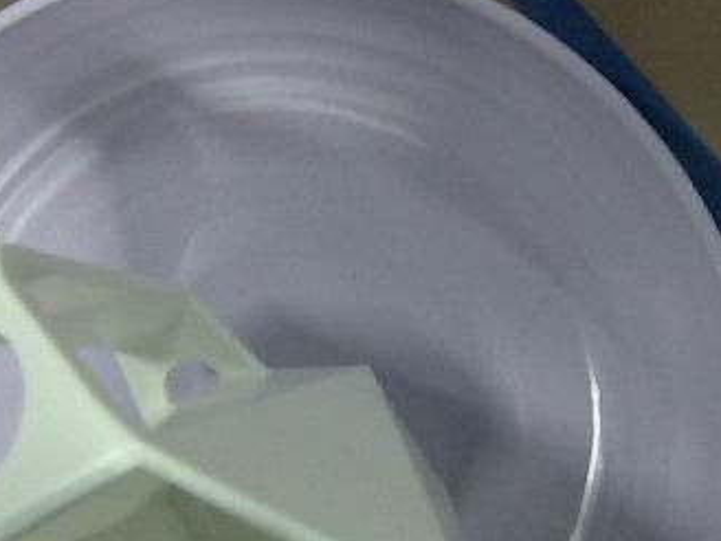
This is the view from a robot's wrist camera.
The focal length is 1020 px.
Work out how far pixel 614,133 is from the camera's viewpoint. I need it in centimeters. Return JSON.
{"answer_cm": 19.3}

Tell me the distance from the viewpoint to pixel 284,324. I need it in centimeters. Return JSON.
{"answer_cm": 22.2}

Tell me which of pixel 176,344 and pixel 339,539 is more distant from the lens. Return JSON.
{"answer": "pixel 176,344"}

